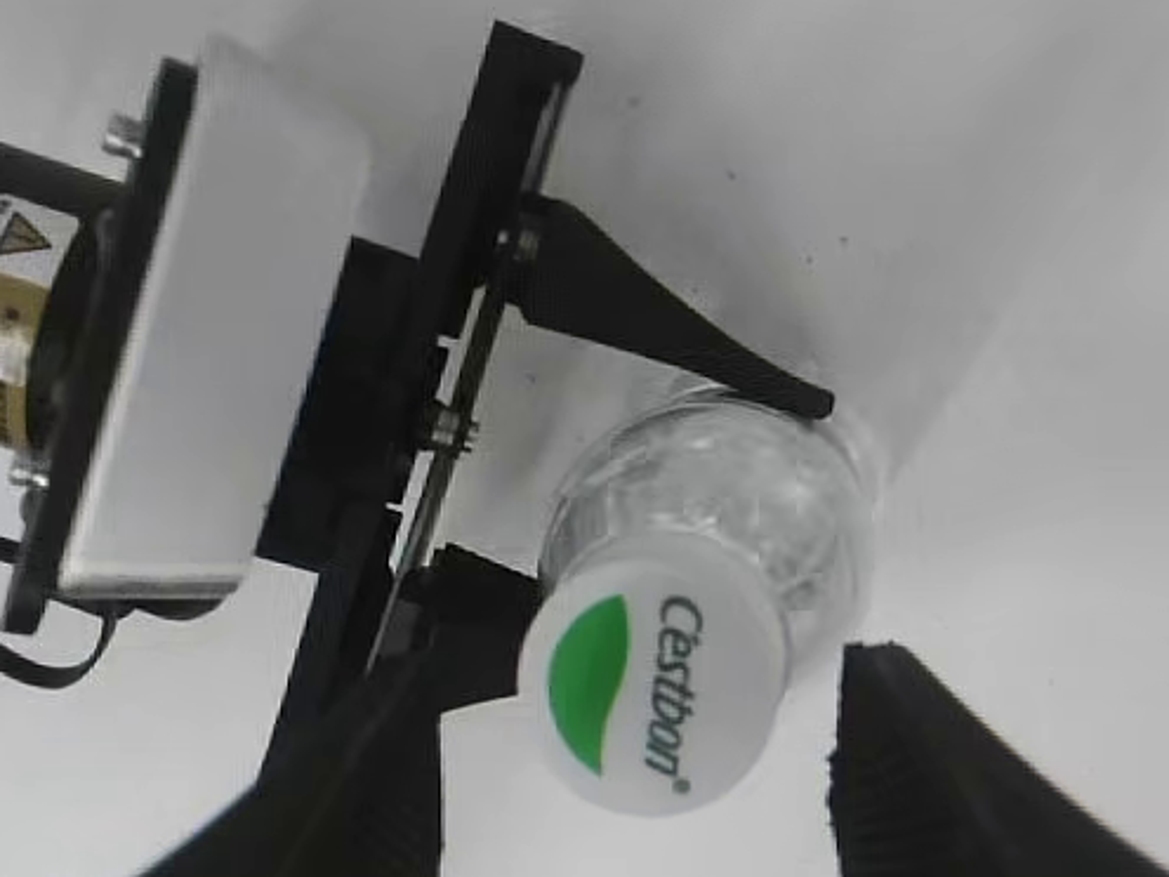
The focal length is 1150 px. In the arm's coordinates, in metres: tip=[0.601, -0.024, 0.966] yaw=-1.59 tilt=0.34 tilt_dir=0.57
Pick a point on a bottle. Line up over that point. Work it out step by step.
Bottle: pixel (705, 559)
Going straight down, the gripper lands at: (657, 699)
Offset right in the image ~ 0.005 m
Offset up in the image ~ 0.015 m
Image right, in the arm's axes = (cos(yaw), sin(yaw)) = (cos(-1.59), sin(-1.59)) = (-0.019, -1.000)
Image up, in the arm's axes = (-sin(yaw), cos(yaw)) = (1.000, -0.019)
Move = offset right * image right + offset up * image up = 0.005 * (-0.019, -1.000) + 0.015 * (1.000, -0.019) = (0.015, -0.005) m
Goal = tip + move = (0.601, -0.024) + (0.015, -0.005) = (0.616, -0.029) m
Distance to move = sqrt(0.015**2 + (-0.005)**2) = 0.016 m
Lined up already (within 0.02 m)? 0.016 < 0.02, so yes
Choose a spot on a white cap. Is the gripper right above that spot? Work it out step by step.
White cap: pixel (654, 663)
Going straight down, the gripper lands at: (657, 699)
Offset right in the image ~ -0.001 m
Offset up in the image ~ 0.004 m
Image right, in the arm's axes = (cos(yaw), sin(yaw)) = (cos(-1.59), sin(-1.59)) = (-0.019, -1.000)
Image up, in the arm's axes = (-sin(yaw), cos(yaw)) = (1.000, -0.019)
Move = offset right * image right + offset up * image up = -0.001 * (-0.019, -1.000) + 0.004 * (1.000, -0.019) = (0.004, 0.001) m
Goal = tip + move = (0.601, -0.024) + (0.004, 0.001) = (0.605, -0.023) m
Distance to move = sqrt(0.004**2 + 0.001**2) = 0.004 m
Lined up (within 0.02 m)? 0.004 < 0.02, so yes
